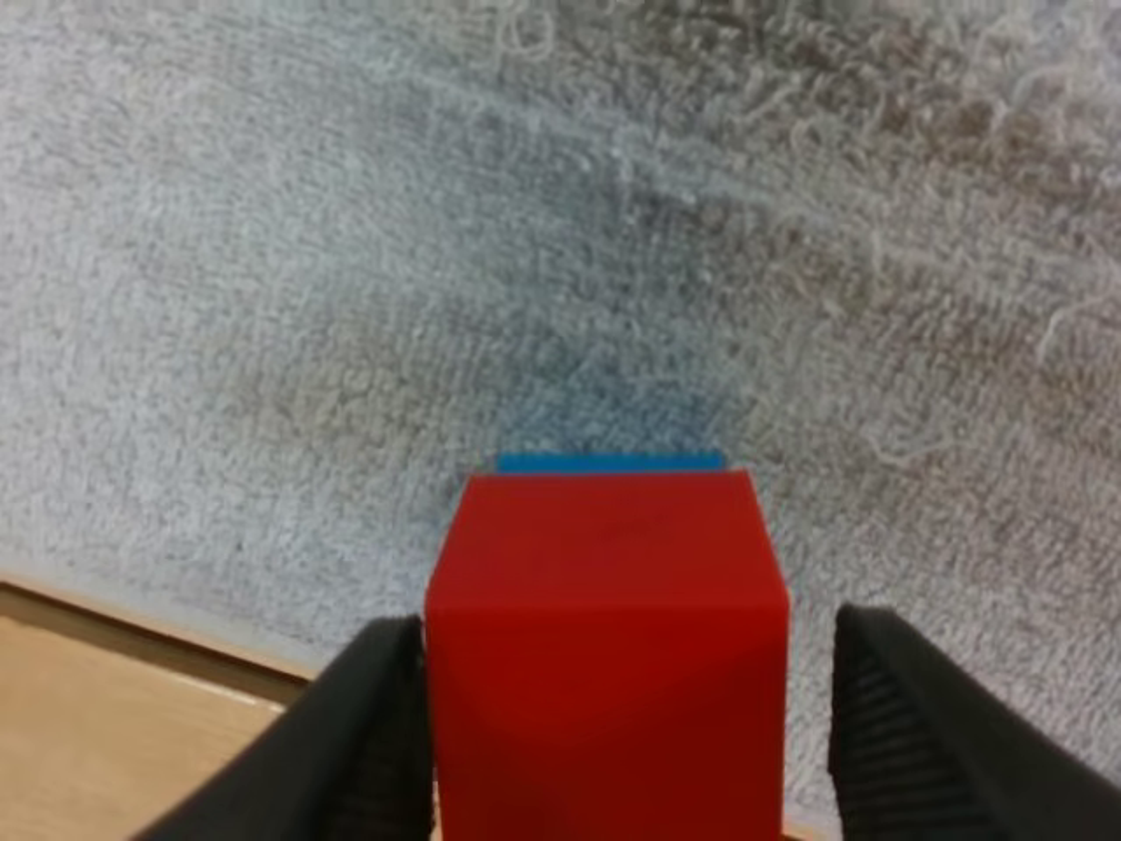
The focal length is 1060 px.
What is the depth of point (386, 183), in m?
0.173
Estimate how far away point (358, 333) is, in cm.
18.4
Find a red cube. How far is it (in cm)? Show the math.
Location: (608, 612)
Endpoints: (428, 656), (785, 656)
Size in pixels = 785 - 428 = 357 px
True size ~ 4.3 cm
Depth = focal length * true size / size in pixels = 1060 * 4.3 / 357 = 12.8 cm
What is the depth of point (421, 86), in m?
0.166
